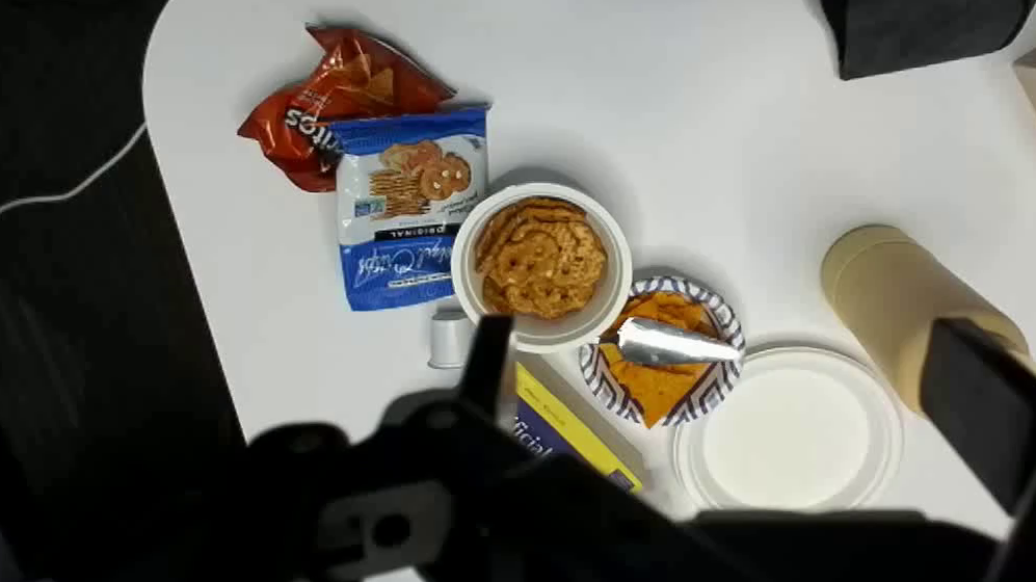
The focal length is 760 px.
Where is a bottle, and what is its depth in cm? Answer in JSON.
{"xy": [884, 294], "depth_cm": 58.1}
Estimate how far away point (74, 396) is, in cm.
166.2
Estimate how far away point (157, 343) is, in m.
1.611
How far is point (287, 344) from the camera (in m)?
0.751
